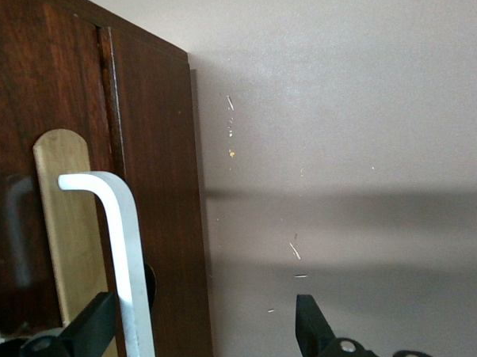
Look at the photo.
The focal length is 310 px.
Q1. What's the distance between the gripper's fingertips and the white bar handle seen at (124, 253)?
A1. 5 centimeters.

